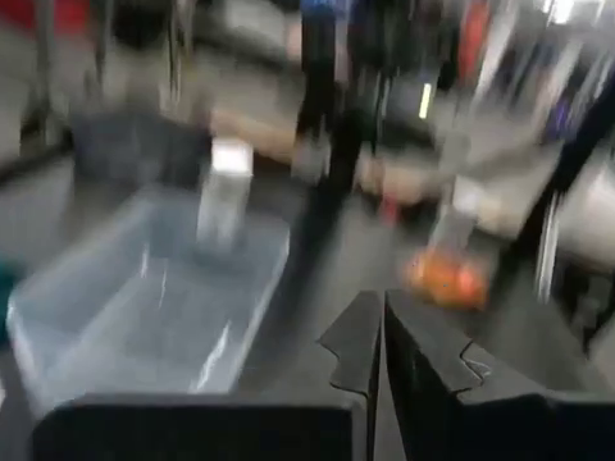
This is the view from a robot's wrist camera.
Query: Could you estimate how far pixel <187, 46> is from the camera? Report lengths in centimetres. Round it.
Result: 111 centimeters
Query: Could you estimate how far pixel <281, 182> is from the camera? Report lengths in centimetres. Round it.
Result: 72 centimeters
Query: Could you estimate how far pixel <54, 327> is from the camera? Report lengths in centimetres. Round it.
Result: 31 centimeters
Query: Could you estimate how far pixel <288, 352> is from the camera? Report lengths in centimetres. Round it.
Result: 39 centimeters
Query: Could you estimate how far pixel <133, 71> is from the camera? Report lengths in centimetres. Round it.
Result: 352 centimeters
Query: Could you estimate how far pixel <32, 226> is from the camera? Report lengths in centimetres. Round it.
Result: 46 centimeters
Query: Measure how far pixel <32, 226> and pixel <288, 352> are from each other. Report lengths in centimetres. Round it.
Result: 30 centimeters
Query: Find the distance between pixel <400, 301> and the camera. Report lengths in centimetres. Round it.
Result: 9 centimeters
